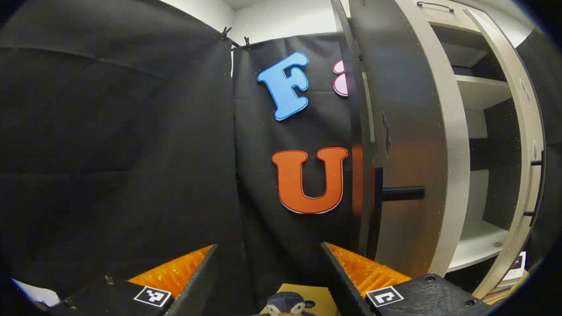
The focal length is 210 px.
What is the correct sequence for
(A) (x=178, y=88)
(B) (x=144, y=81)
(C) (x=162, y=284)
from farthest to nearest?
(A) (x=178, y=88) → (B) (x=144, y=81) → (C) (x=162, y=284)

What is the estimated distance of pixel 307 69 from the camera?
0.88 meters

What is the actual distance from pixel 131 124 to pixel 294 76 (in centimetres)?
71.8

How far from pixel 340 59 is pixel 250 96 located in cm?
47.5

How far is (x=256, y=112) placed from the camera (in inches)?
36.97

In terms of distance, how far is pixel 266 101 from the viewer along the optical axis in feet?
3.12

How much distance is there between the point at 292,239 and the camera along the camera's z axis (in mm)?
916

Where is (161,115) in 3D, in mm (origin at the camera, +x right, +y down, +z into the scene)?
(-393, -159, 589)

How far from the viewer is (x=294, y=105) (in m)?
0.91

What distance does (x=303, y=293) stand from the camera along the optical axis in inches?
29.20

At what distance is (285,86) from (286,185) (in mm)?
517

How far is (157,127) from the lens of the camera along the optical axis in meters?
0.57

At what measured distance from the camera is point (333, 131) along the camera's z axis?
874 millimetres

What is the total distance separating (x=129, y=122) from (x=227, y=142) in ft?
1.43

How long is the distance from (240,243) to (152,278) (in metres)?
0.88

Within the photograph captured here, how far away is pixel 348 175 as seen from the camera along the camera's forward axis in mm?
865

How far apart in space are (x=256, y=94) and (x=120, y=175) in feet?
2.36

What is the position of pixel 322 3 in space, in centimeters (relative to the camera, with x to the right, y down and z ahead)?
(37.2, -145.4, 123.9)

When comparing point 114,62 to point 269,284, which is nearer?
point 114,62

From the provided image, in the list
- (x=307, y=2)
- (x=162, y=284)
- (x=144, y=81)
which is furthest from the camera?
(x=307, y=2)

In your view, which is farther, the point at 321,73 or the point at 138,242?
the point at 321,73

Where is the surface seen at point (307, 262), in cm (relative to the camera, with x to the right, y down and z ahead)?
(13.9, 58.7, 90.0)

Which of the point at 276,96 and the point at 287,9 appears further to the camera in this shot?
the point at 287,9
